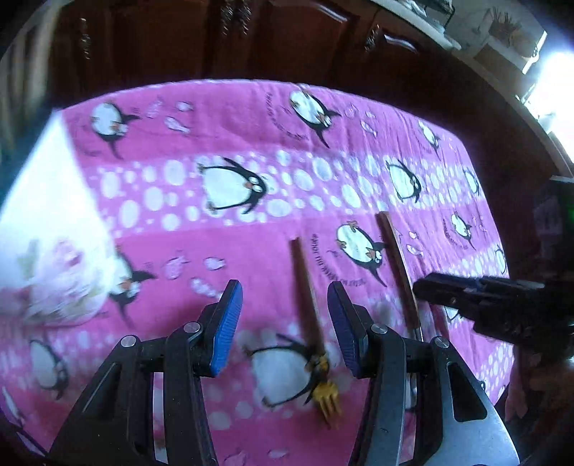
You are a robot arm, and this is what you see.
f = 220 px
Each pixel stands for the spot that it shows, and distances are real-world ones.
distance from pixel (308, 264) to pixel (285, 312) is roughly 0.039 m
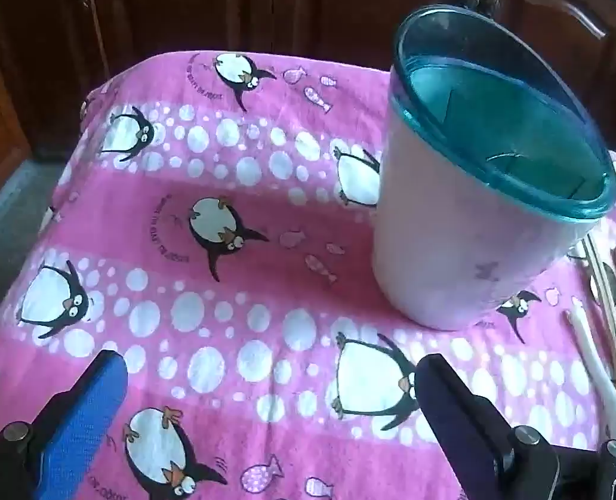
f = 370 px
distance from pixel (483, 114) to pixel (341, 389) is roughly 0.168 m
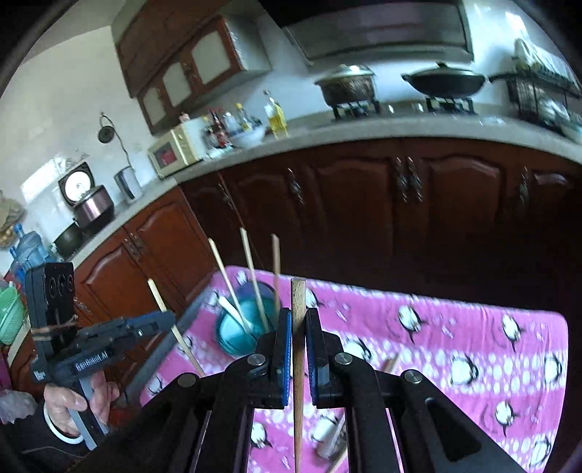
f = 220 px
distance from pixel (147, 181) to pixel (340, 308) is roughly 1.749 m
